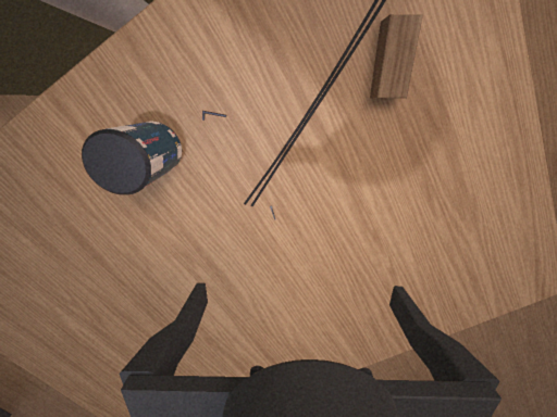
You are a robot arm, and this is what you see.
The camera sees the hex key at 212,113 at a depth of thirty-five centimetres.
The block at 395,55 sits thirty-one centimetres from the camera.
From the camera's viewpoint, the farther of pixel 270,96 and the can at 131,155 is pixel 270,96.
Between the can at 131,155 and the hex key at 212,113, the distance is thirteen centimetres.
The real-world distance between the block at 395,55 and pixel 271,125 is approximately eighteen centimetres.
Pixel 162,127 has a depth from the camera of thirty-four centimetres.
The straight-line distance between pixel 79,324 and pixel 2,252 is nineteen centimetres.
